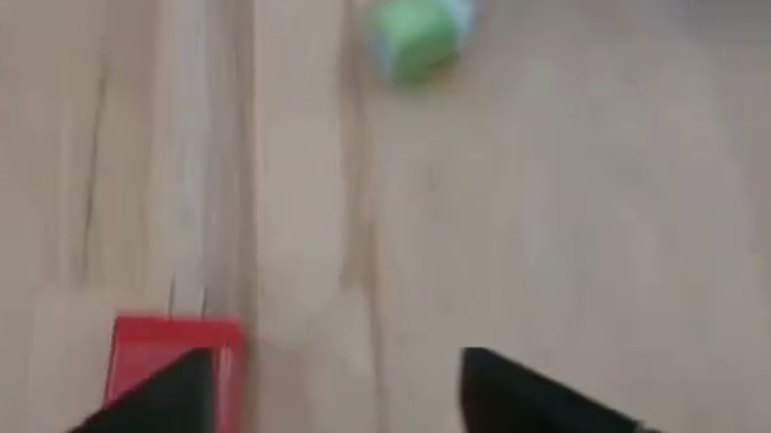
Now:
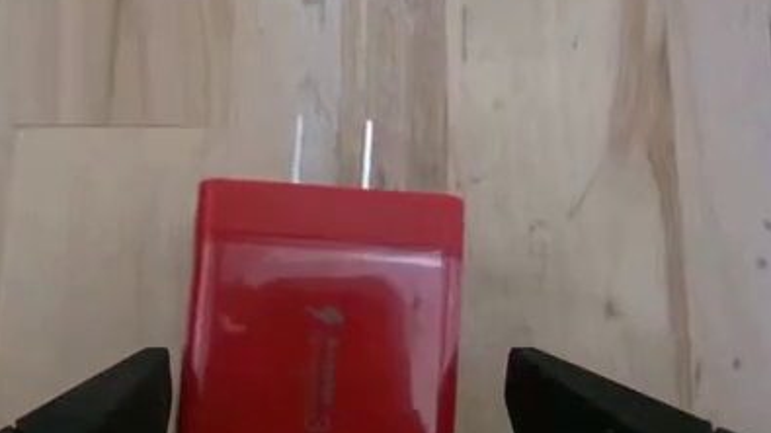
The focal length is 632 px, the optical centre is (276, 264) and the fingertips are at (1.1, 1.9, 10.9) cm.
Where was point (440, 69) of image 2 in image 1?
[252, 250]
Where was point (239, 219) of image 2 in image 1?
[132, 332]
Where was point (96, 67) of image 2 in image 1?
[77, 254]
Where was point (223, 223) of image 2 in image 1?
[125, 334]
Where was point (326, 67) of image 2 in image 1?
[193, 252]
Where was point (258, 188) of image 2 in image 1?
[141, 318]
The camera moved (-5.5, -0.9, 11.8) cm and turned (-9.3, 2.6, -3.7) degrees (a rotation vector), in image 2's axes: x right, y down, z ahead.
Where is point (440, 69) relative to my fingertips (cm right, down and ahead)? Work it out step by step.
Match in image 1: (252, 250)
Lens distortion: small
Corrected for the turn = (252, 250) rotated by (9.3, -2.6, 3.7) degrees = (227, 143)
Shift in x = 227 - 440 = -213 px
Pixels from centre = 227 - 276 = -49 px
Depth = (focal length · move right - pixels from centre · move ahead) / shift = (632 · (-5.5) - (-49) · 11.8) / (-213) = (-3476 - (-578.2)) / (-213) = -2897.8 / (-213) = 13.6 cm
Right of the camera = (x - centre x) · depth / focal length = (440 - 276) · 13.6 / 632 = 3.5 cm
Down from the camera = (y - centre y) · depth / focal length = (69 - 264) · 13.6 / 632 = -4.2 cm
From the fingertips = (right, down, depth) - fingertips = (3.5, -4.2, 13.6) - (1.1, 1.9, 10.9) = (2.4, -6.1, 2.7) cm
Is that point where the fingertips would close? no
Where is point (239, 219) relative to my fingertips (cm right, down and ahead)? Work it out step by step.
Match in image 1: (132, 332)
Lens distortion: small
Corrected for the turn = (132, 332) rotated by (9.3, -2.6, 3.7) degrees = (101, 219)
Shift in x = 101 - 239 = -138 px
Pixels from centre = 101 - 276 = -175 px
Depth = (focal length · move right - pixels from centre · move ahead) / shift = (632 · (-5.5) - (-175) · 11.8) / (-138) = (-3476 - (-2065)) / (-138) = -1411 / (-138) = 10.2 cm
Right of the camera = (x - centre x) · depth / focal length = (239 - 276) · 10.2 / 632 = -0.6 cm
Down from the camera = (y - centre y) · depth / focal length = (219 - 264) · 10.2 / 632 = -0.7 cm
From the fingertips = (right, down, depth) - fingertips = (-0.6, -0.7, 10.2) - (1.1, 1.9, 10.9) = (-1.7, -2.6, -0.7) cm
Is that point where the fingertips would close? no
